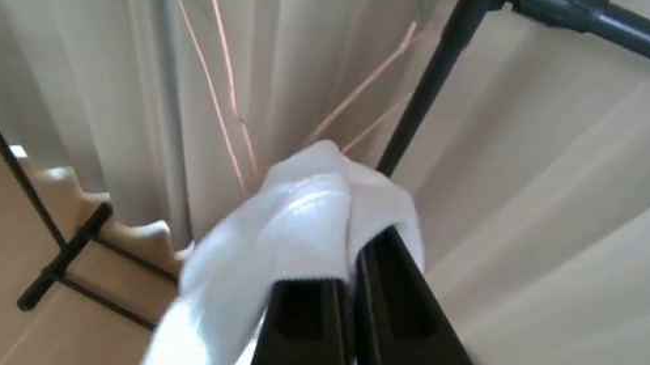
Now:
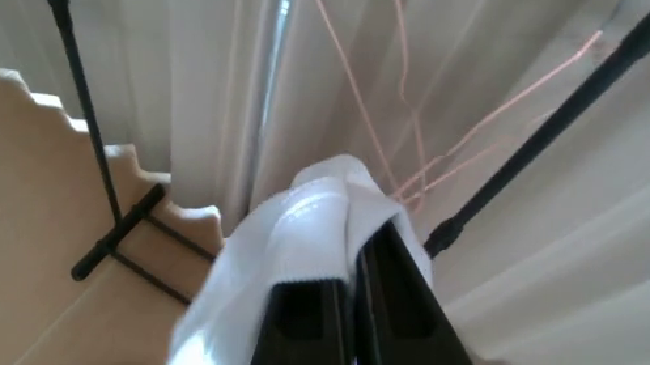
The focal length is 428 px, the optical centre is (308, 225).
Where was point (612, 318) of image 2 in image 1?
[549, 297]
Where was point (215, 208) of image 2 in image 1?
[163, 223]
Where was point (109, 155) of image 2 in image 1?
[51, 178]
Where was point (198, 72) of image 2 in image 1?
[111, 89]
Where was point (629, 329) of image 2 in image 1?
[568, 306]
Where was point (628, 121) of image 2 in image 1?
[522, 102]
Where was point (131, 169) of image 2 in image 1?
[74, 191]
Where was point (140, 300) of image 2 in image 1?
[93, 324]
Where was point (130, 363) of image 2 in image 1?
out of view
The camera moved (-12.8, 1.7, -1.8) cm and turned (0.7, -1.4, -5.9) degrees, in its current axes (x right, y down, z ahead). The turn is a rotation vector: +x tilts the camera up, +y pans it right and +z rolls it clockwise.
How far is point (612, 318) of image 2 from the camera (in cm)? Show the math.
In image 1: (549, 297)
Lens distortion: small
With the camera's turn undone = (549, 297) rotated by (-0.7, 1.4, 5.9) degrees = (554, 329)
Disparity in x = 554 - 612 = -58 px
Pixels from centre = 554 - 308 = 246 px
Depth = (focal length * move right - pixels from centre * move ahead) / disparity = (428 * (-12.8) - 246 * (-1.8)) / (-58) = (-5478.4 - (-442.8)) / (-58) = -5035.6 / (-58) = 86.8 cm
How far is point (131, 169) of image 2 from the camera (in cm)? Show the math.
In image 1: (74, 191)
Lens distortion: small
With the camera's turn undone = (74, 191) rotated by (-0.7, 1.4, 5.9) degrees = (92, 174)
Disparity in x = 92 - 131 = -39 px
Pixels from centre = 92 - 308 = -216 px
Depth = (focal length * move right - pixels from centre * move ahead) / disparity = (428 * (-12.8) - (-216) * (-1.8)) / (-39) = (-5478.4 - 388.8) / (-39) = -5867.2 / (-39) = 150.4 cm
